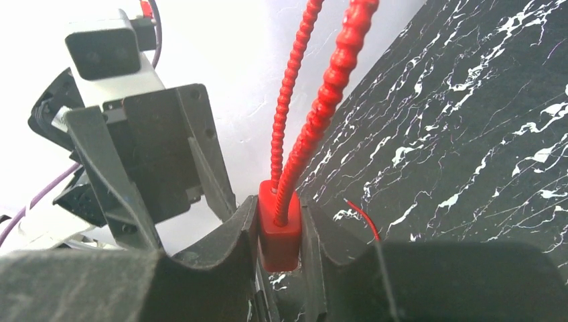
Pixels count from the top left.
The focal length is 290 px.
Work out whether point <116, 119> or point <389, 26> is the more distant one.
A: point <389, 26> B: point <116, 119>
A
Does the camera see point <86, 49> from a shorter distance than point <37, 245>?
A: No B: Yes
B
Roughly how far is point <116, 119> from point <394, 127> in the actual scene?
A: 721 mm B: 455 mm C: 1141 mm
B
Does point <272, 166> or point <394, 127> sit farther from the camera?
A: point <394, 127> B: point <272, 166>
A
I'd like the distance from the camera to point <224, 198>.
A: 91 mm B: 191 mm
B
